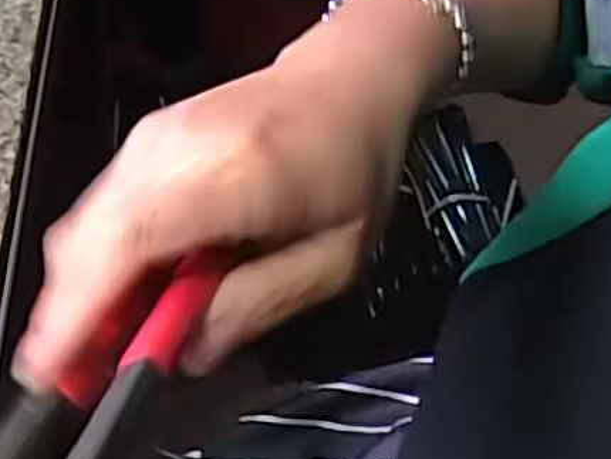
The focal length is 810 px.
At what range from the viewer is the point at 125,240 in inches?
7.49

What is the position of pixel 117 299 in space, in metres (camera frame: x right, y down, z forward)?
(-0.045, 0.017, 0.192)

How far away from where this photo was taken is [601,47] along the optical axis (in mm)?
333

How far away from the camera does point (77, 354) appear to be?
0.626ft

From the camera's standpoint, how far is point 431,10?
294 millimetres

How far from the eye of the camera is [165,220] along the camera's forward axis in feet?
0.636

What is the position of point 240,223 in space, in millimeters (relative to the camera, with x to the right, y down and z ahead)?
(-16, -2, 206)

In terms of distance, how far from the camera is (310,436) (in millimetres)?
481

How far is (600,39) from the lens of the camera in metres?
0.332

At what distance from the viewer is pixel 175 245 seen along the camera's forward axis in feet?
0.638

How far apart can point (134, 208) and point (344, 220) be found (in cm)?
6.1

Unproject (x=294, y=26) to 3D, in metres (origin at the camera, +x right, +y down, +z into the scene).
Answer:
(-0.022, -0.428, 1.705)

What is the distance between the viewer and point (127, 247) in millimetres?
190
